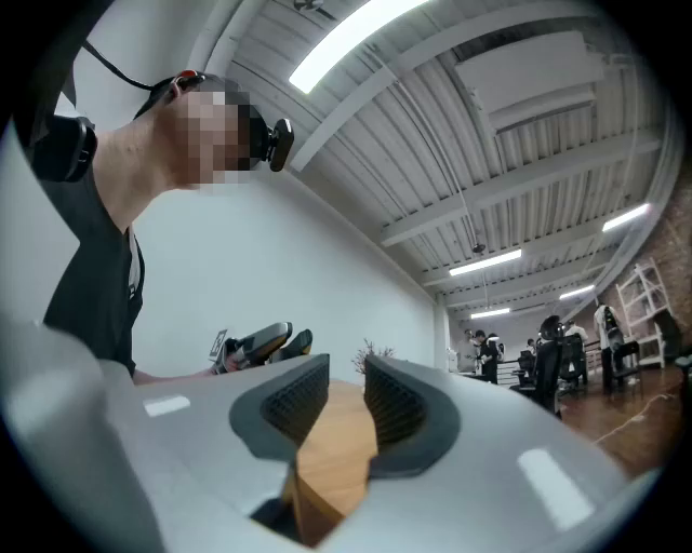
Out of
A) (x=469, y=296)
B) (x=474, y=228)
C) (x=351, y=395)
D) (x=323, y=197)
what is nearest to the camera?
(x=351, y=395)

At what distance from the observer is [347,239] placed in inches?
86.66

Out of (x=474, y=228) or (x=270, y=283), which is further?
(x=474, y=228)

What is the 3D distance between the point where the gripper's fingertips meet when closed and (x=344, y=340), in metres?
1.792

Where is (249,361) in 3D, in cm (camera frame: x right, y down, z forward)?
(-14.6, 12.9, 20.5)

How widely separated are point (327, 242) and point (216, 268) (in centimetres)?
119.7

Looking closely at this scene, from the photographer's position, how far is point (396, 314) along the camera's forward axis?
2670mm

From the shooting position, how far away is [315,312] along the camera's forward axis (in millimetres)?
1586

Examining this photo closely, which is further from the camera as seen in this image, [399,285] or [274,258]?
[399,285]

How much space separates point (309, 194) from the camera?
185.8 cm

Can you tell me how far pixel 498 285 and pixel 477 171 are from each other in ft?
11.414

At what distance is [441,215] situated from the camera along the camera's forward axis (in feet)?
6.268

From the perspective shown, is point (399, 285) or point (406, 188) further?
point (399, 285)

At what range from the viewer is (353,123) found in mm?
1364

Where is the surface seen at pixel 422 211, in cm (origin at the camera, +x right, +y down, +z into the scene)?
(109.3, -93.5, 217.5)

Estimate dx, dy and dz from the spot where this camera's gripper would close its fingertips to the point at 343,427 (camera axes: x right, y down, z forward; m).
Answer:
(-0.004, 0.363, 0.243)

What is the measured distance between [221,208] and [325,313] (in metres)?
1.395

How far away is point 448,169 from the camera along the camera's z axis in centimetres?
159.6

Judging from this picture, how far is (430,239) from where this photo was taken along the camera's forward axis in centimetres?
273.2

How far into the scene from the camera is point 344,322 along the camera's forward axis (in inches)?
71.85

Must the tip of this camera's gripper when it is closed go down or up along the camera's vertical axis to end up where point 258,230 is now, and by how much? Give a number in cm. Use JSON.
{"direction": "up", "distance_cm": 45.6}

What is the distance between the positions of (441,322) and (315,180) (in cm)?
439.4

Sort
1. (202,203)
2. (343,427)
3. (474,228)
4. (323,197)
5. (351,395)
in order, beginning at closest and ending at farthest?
(343,427) → (351,395) → (202,203) → (323,197) → (474,228)

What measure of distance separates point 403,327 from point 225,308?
104.89 inches

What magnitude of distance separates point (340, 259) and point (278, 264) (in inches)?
31.45

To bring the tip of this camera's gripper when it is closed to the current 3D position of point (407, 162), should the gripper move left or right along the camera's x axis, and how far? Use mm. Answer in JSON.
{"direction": "right", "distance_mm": 721}

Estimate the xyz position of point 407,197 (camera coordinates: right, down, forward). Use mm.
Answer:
(841, -1099, 2098)
